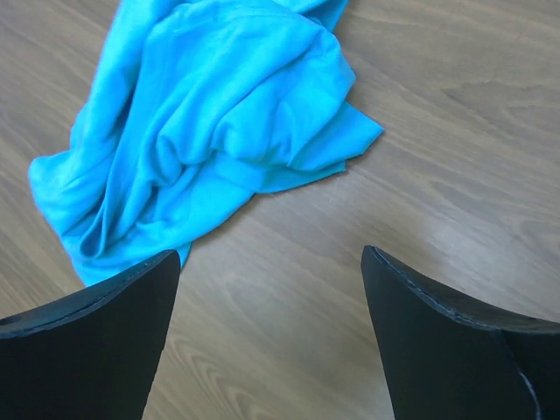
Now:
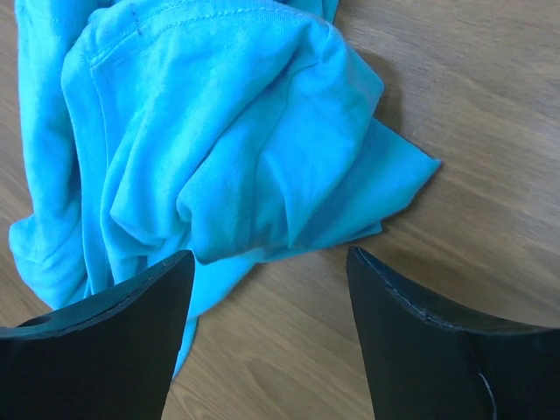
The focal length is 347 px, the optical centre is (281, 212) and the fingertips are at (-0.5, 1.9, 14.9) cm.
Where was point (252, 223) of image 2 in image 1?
[269, 141]
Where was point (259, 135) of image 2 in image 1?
[280, 90]
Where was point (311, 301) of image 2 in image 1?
[289, 227]
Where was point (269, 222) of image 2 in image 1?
[279, 143]
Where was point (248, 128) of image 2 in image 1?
[274, 84]
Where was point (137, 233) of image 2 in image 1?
[171, 156]
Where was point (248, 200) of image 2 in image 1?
[269, 128]
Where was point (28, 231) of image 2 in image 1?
[50, 164]
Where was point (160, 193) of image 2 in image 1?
[205, 120]
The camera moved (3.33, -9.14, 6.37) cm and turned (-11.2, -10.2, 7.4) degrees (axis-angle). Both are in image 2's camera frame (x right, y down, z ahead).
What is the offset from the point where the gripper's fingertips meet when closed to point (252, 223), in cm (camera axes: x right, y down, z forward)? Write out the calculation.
In image 1: (269, 141)
Lens distortion: small
Corrected for the turn = (269, 141) rotated by (11.2, 10.2, -7.4) degrees = (318, 64)
Shift in y = 64 - 223 = -159 px
Pixels from centre = 64 - 212 = -148 px
Depth = (focal length * move down - pixels from centre * move ahead) / shift = (347 * (-9.14) - (-148) * 6.37) / (-159) = (-3171.58 - (-942.76)) / (-159) = -2228.82 / (-159) = 14.0 cm
Right of the camera = (x - centre x) * depth / focal length = (252 - 281) * 14.0 / 347 = -1.2 cm
Down from the camera = (y - centre y) * depth / focal length = (223 - 212) * 14.0 / 347 = 0.4 cm
From the fingertips = (right, down, depth) - fingertips = (-1.2, 0.4, 14.0) - (-0.5, 1.9, 14.9) = (-0.7, -1.5, -0.9) cm
Between the fingers? maybe
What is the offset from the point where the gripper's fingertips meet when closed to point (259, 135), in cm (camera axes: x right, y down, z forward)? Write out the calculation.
In image 1: (280, 90)
Lens distortion: small
Corrected for the turn = (280, 90) rotated by (11.2, 10.2, -7.4) degrees = (323, 2)
Shift in y = 2 - 135 = -133 px
Pixels from centre = 2 - 212 = -210 px
Depth = (focal length * move down - pixels from centre * move ahead) / shift = (347 * (-9.14) - (-210) * 6.37) / (-133) = (-3171.58 - (-1337.7)) / (-133) = -1833.88 / (-133) = 13.8 cm
Right of the camera = (x - centre x) * depth / focal length = (259 - 281) * 13.8 / 347 = -0.9 cm
Down from the camera = (y - centre y) * depth / focal length = (135 - 212) * 13.8 / 347 = -3.1 cm
From the fingertips = (right, down, depth) - fingertips = (-0.9, -3.1, 13.8) - (-0.5, 1.9, 14.9) = (-0.4, -5.0, -1.1) cm
Between the fingers? no
